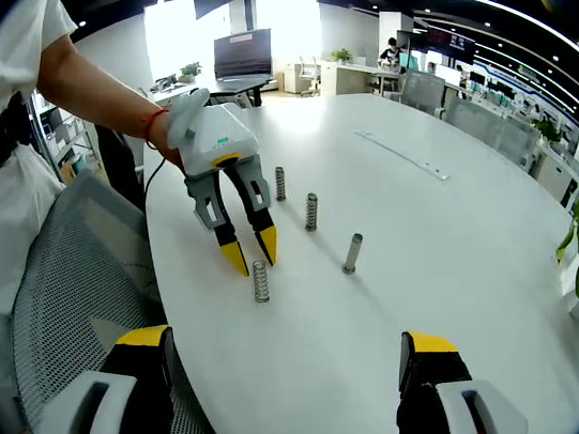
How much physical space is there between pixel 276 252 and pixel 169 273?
0.485 feet

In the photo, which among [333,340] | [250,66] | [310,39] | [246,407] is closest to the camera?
[246,407]

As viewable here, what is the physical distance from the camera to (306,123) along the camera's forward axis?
0.658 meters

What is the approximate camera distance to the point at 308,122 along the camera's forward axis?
2.193ft

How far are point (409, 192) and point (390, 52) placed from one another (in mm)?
4270

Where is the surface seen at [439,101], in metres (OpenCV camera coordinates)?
(1.580, -1.233, 1.769)

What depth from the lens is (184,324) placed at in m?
0.213

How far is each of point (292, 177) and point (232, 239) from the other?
0.716 ft

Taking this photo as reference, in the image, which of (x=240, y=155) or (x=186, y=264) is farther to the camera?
(x=186, y=264)

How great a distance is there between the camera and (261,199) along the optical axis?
0.254m

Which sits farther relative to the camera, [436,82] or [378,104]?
[436,82]

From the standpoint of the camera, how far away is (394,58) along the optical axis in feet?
9.862

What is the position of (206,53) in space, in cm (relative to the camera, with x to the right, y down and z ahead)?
(-149.5, -303.3, 316.9)

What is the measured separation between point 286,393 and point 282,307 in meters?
0.096

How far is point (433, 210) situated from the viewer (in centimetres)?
34.8

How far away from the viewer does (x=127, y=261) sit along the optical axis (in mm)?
270

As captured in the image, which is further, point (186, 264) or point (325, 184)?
point (325, 184)

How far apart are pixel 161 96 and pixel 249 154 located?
233.9 centimetres

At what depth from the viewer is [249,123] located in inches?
26.64

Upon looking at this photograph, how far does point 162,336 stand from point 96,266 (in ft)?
0.634

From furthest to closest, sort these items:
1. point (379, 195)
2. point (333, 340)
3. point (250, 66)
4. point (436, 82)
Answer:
point (436, 82)
point (250, 66)
point (379, 195)
point (333, 340)

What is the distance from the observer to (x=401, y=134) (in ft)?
2.018

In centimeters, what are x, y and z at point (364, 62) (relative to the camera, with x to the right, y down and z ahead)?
(159.8, -326.8, 378.0)
